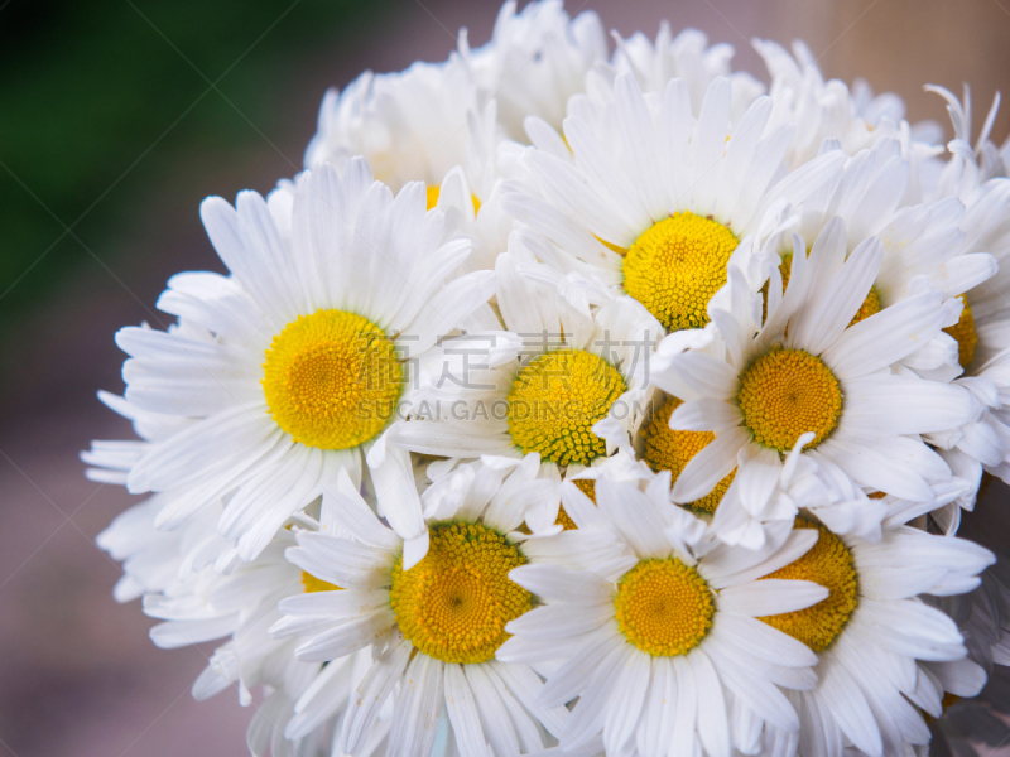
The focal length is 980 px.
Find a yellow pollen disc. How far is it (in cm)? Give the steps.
Position in the image: (460, 594)
Edge pixels: (428, 655), (493, 531)
Size in pixels = √((493 - 428)² + (655 - 531)²) = 140 px
Real size ≈ 1.8 cm
Depth = focal length · real size / size in pixels = 980 · 1.8 / 140 = 12.6 cm
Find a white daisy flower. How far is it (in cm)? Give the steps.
Position in the image: (299, 356)
Edge pixels: (171, 526), (413, 186)
Size in pixels = √((413 - 171)² + (526 - 186)²) = 417 px
Real size ≈ 5.8 cm
Depth = focal length · real size / size in pixels = 980 · 5.8 / 417 = 13.6 cm
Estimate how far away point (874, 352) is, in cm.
12.4
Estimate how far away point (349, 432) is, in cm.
13.4
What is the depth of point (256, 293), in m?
0.139
